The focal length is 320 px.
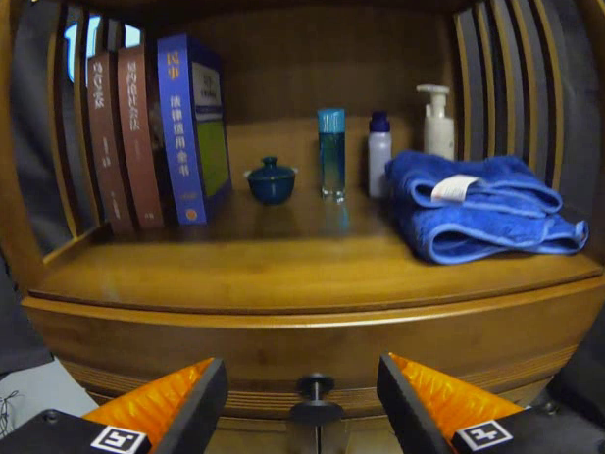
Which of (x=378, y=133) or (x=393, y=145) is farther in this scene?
(x=393, y=145)

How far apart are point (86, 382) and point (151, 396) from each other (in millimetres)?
228

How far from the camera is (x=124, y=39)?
1.158ft

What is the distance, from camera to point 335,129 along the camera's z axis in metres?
0.42

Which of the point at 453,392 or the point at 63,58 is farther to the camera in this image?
the point at 63,58

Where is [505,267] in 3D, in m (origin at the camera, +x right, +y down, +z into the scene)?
(0.165, 0.037, 0.222)

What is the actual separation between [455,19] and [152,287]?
0.63 m

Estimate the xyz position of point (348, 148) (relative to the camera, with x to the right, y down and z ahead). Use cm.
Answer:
(8.2, -16.1, 55.4)

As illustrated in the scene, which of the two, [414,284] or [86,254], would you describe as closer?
[414,284]

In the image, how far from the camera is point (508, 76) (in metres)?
0.30

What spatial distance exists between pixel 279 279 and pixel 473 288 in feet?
0.47

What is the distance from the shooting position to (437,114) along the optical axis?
16.60 inches

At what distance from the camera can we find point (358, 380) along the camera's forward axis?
0.21 metres

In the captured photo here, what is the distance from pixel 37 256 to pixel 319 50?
1.750 feet

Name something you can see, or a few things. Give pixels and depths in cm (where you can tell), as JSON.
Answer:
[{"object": "countertop", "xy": [255, 269], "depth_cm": 25.7}, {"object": "teal bottle", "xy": [331, 153], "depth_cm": 44.3}, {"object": "small blue lidded pot", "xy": [272, 180], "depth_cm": 42.6}, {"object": "pump bottle", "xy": [437, 123], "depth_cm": 42.3}, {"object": "small dark knob", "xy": [314, 390], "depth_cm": 19.9}, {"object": "white bottle", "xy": [379, 155]}]

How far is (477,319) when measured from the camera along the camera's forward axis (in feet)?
0.61

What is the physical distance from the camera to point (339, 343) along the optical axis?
191 millimetres

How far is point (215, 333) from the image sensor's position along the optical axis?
0.625 feet
